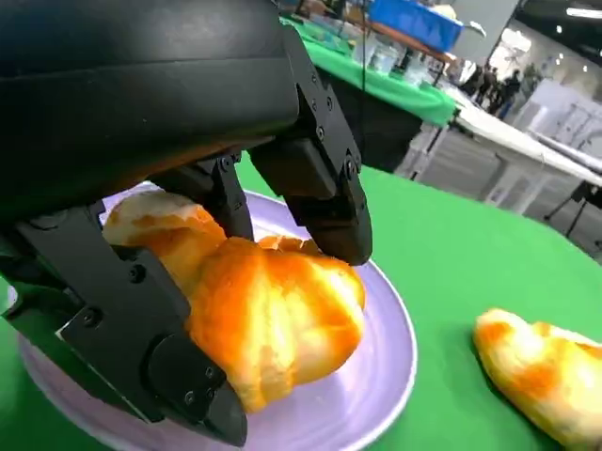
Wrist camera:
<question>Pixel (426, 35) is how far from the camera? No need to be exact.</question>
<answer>Approximately 92 cm.</answer>
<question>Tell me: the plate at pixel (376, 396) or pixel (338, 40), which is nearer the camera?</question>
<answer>It's the plate at pixel (376, 396).</answer>
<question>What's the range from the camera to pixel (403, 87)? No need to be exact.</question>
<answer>Roughly 88 cm.</answer>
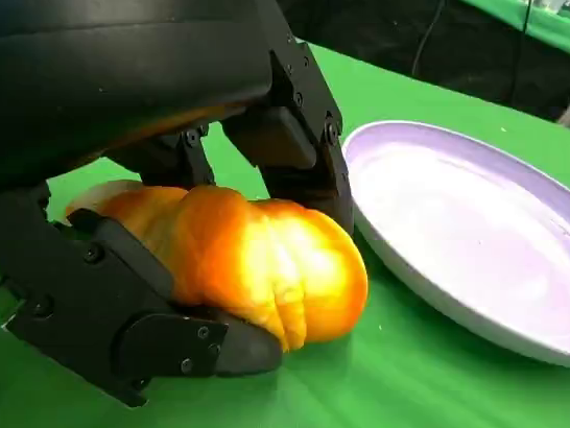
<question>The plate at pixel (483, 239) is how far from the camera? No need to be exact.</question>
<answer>Approximately 25 cm.</answer>
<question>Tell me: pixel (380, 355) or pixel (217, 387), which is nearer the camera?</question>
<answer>It's pixel (217, 387).</answer>
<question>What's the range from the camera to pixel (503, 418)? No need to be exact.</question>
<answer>Roughly 16 cm.</answer>
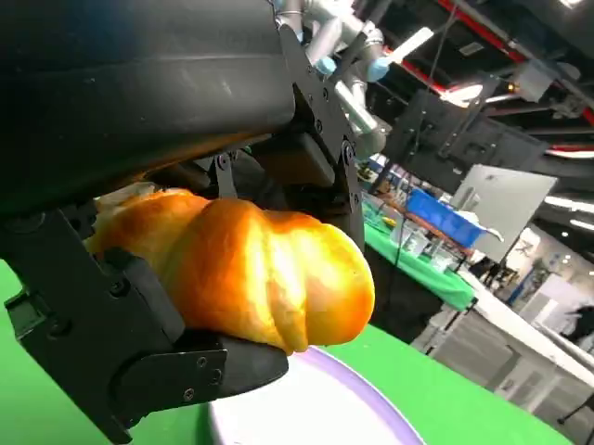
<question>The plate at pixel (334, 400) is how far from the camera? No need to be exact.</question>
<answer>Approximately 32 cm.</answer>
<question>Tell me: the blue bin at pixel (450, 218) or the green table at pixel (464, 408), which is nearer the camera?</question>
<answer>It's the green table.</answer>
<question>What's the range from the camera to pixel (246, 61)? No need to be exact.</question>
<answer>Roughly 8 cm.</answer>
